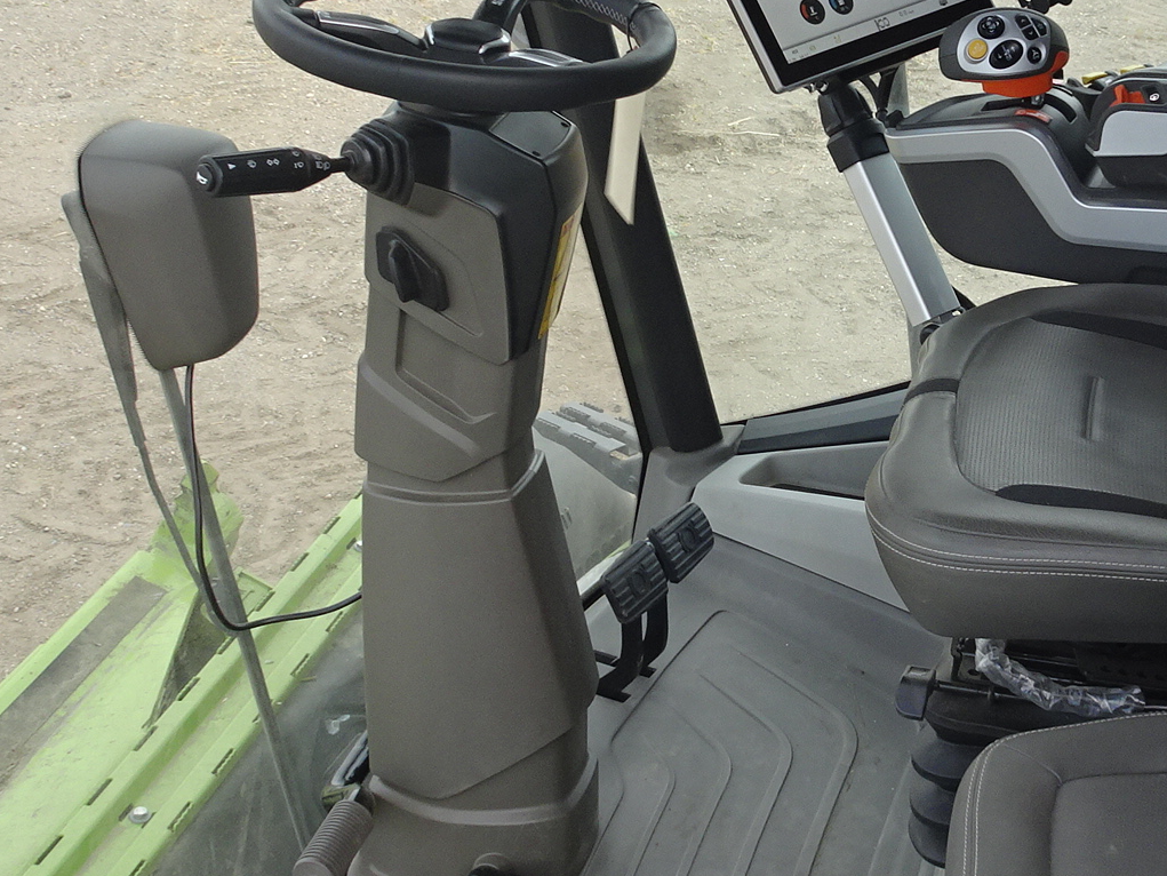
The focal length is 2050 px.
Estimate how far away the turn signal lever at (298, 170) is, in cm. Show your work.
Endpoints: (197, 163), (414, 167)
Actual size ≈ 19.0 cm
Apparent size = √((414 - 197)² + (167 - 163)²) = 217 px
Depth = focal length · actual size / apparent size = 2050 · 19.0 / 217 = 179.5 cm
